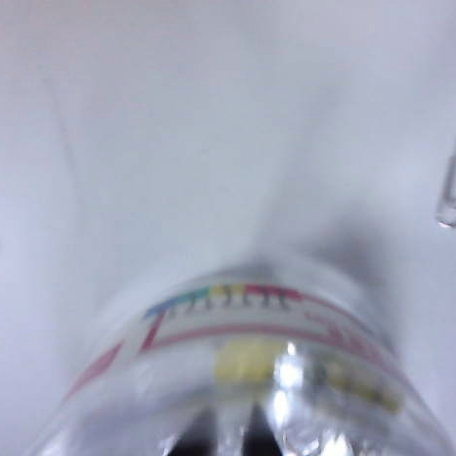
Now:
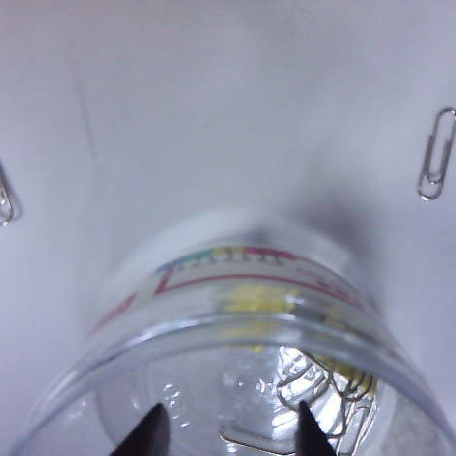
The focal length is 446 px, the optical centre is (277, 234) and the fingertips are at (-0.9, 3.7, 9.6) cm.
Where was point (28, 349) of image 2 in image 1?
[6, 398]
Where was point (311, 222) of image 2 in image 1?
[318, 254]
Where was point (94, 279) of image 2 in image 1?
[78, 320]
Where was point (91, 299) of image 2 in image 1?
[75, 342]
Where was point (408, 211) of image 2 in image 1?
[426, 241]
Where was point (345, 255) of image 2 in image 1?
[356, 288]
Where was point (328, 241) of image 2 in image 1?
[338, 273]
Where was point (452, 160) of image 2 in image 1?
out of view
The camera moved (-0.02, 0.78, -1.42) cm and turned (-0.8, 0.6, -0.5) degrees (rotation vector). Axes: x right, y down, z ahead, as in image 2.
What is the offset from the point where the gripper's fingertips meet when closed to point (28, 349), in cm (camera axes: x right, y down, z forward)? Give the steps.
Match in image 1: (6, 398)
Lens distortion: small
Without the rotation = (6, 398) rotated by (0.8, -0.6, 0.5) degrees = (0, 390)
Parallax in y = 390 − 349 = 41 px
Pixels from centre = 390 − 234 = 156 px
Depth = (focal length × move down − pixels from centre × move ahead) / parallax = (446 × 0.78 − 156 × (-1.42)) / 41 = (347.88 − (-221.52)) / 41 = 569.4 / 41 = 13.9 cm
Right of the camera = (x − centre x) × depth / focal length = (28 − 277) × 13.9 / 446 = -7.8 cm
Down from the camera = (y − centre y) × depth / focal length = (349 − 234) × 13.9 / 446 = 3.6 cm
From the fingertips = (right, down, depth) − fingertips = (-7.8, 3.6, 13.9) − (-0.9, 3.7, 9.6) = (-6.9, -0.1, 4.3) cm
Would closing now pinch that exact spot? no
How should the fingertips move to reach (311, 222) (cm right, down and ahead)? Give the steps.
Match in image 1: (318, 254)
Lens distortion: small
Without the rotation = (318, 254) rotated by (0.8, -0.6, 0.5) degrees = (313, 248)
Parallax in y = 248 − 222 = 26 px
Pixels from centre = 248 − 234 = 14 px
Depth = (focal length × move down − pixels from centre × move ahead) / parallax = (446 × 0.78 − 14 × (-1.42)) / 26 = (347.88 − (-19.88)) / 26 = 367.76 / 26 = 14.1 cm
Right of the camera = (x − centre x) × depth / focal length = (311 − 277) × 14.1 / 446 = 1.1 cm
Down from the camera = (y − centre y) × depth / focal length = (222 − 234) × 14.1 / 446 = -0.4 cm
From the fingertips = (right, down, depth) − fingertips = (1.1, -0.4, 14.1) − (-0.9, 3.7, 9.6) = (2.0, -4.1, 4.5) cm
Would closing now pinch that exact spot? no
